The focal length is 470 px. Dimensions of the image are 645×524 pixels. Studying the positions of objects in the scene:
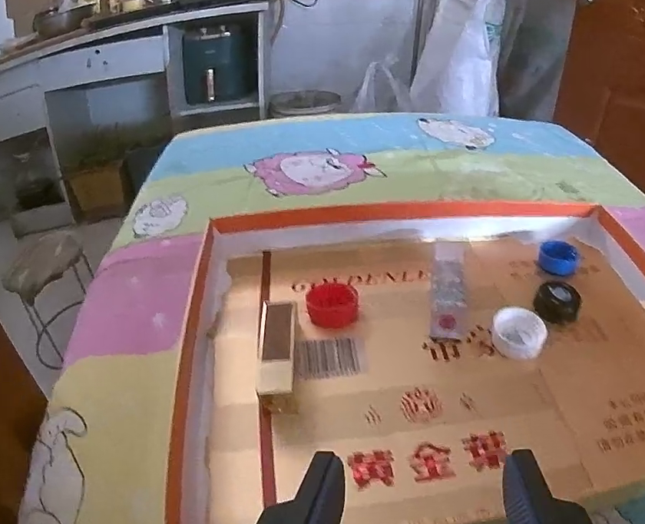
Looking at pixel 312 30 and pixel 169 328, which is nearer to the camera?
pixel 169 328

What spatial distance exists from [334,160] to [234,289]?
0.221 meters

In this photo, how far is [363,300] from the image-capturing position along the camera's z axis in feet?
0.935

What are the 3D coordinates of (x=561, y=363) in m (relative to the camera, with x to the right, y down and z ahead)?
(0.133, 0.055, 0.234)

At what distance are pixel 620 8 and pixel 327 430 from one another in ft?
3.179

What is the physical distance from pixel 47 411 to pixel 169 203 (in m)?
0.234

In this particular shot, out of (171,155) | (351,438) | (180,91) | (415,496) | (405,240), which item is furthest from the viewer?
(180,91)

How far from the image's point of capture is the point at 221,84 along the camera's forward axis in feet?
5.283

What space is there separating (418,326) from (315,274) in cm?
8.3

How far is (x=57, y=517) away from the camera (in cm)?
17.7

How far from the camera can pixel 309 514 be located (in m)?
0.087

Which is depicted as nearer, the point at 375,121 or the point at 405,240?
the point at 405,240

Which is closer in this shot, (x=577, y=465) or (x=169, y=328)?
(x=577, y=465)

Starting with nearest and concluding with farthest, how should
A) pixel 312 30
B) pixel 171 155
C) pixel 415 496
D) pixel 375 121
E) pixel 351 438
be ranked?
pixel 415 496, pixel 351 438, pixel 171 155, pixel 375 121, pixel 312 30

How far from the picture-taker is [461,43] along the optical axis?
1277 mm

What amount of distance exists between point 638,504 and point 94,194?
75.49 inches

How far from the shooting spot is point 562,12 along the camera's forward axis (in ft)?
4.229

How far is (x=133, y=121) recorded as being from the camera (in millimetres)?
1816

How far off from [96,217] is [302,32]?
3.613 ft

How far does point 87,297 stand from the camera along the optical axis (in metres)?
0.313

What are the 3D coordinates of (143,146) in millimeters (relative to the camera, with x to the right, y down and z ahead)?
(-719, -470, 1748)

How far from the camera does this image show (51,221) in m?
1.756

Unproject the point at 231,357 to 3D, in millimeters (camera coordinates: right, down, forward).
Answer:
(-51, 51, 254)
